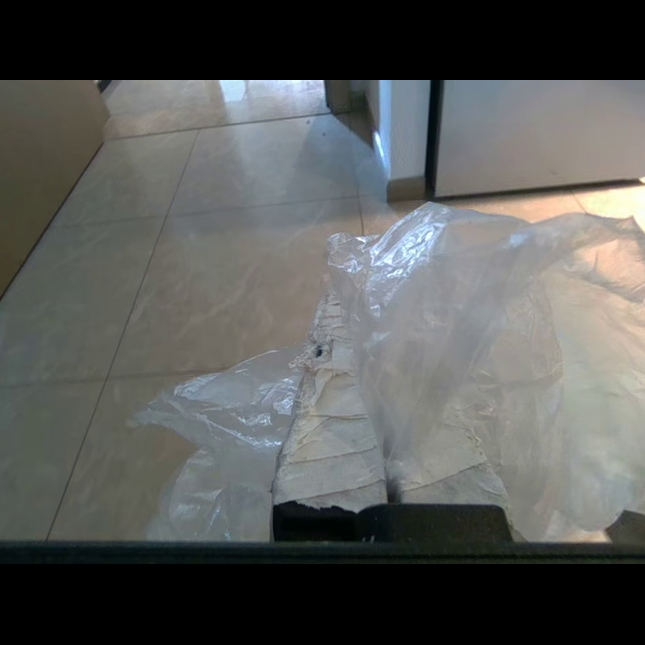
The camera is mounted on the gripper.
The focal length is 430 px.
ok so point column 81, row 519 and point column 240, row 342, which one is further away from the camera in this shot Point column 240, row 342 sits farther back.
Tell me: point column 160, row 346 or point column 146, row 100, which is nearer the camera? Point column 160, row 346 is closer to the camera.
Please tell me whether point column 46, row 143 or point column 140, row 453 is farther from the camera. Point column 46, row 143 sits farther back.
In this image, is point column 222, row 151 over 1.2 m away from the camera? Yes.
